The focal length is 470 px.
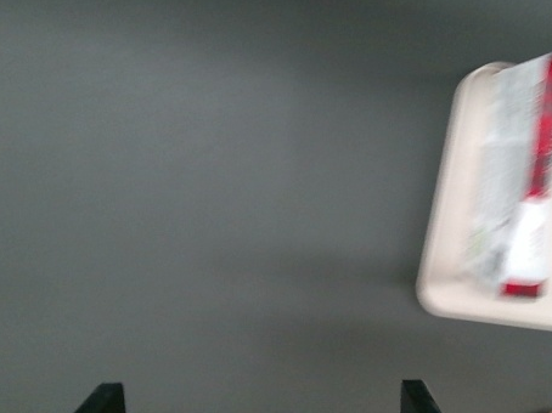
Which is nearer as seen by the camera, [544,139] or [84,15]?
[544,139]

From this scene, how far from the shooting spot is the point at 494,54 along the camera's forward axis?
0.475 metres

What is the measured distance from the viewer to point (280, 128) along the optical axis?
474mm

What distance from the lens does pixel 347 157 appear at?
47.9cm

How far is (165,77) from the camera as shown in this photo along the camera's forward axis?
0.466m

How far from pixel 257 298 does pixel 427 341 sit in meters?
0.192

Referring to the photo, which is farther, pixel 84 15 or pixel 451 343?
pixel 451 343

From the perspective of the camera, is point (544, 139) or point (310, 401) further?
point (310, 401)

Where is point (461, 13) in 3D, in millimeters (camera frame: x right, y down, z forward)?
(184, -191, 470)

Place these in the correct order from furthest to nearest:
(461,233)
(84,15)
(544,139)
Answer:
(461,233) → (84,15) → (544,139)

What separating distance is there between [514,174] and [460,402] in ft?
0.860

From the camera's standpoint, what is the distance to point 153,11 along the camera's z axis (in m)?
0.461

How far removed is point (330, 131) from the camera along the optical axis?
1.561 feet

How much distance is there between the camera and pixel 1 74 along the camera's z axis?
461 mm

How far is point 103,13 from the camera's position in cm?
45.9

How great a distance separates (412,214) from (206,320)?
242 millimetres

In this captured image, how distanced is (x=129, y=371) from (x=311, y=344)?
0.195 metres

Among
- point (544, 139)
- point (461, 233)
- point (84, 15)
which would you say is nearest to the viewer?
point (544, 139)

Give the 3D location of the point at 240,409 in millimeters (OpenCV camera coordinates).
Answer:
(-39, 222, 501)

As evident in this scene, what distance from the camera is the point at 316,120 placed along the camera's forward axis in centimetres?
47.4

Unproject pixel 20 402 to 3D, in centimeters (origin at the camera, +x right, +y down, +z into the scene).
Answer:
(-26.9, 20.7, 49.3)

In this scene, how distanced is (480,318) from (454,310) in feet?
0.108

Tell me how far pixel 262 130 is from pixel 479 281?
279 mm
